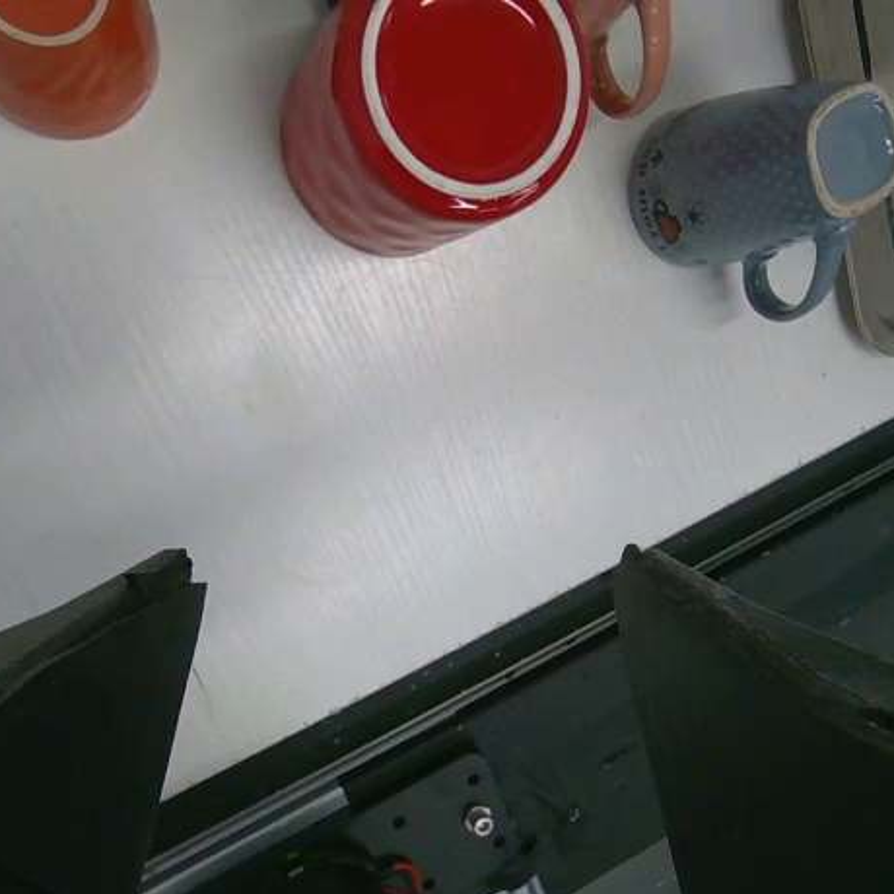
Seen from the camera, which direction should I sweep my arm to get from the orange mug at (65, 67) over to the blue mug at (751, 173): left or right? right
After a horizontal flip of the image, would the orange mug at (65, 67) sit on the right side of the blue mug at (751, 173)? yes
